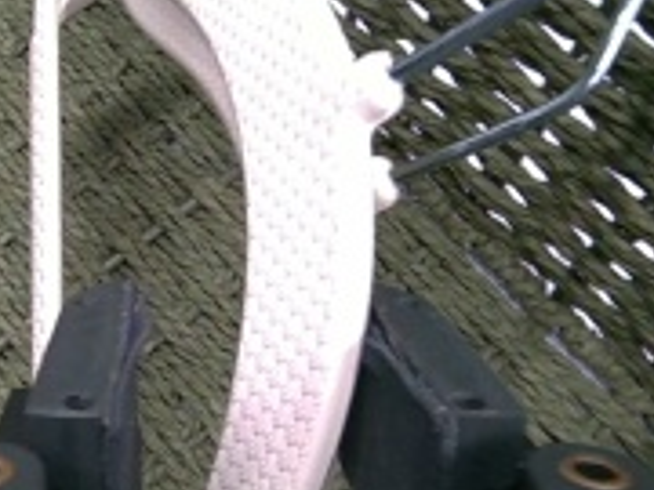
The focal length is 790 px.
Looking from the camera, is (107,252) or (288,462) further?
(107,252)

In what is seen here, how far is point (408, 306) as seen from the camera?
3.85 inches

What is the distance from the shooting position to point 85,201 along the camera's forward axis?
8.03 inches

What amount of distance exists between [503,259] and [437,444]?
0.438 ft

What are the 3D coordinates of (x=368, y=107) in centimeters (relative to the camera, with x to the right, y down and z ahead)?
(0.4, -1.4, 8.6)

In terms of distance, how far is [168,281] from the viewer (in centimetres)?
19.6

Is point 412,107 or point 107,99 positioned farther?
point 107,99

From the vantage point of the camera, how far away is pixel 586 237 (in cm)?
18.1

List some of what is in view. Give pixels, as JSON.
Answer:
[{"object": "white textured hanger", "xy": [281, 230]}]

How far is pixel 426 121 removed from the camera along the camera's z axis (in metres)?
0.196

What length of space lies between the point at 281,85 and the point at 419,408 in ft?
0.123

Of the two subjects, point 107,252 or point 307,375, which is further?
point 107,252

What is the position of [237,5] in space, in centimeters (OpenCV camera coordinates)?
(-1.1, -2.7, 9.2)

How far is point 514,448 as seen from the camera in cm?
7.8

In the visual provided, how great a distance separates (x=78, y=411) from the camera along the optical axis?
7.2 cm

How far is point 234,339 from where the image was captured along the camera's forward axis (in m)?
0.193

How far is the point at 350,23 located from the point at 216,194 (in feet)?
0.174

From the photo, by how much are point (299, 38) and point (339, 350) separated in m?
0.034
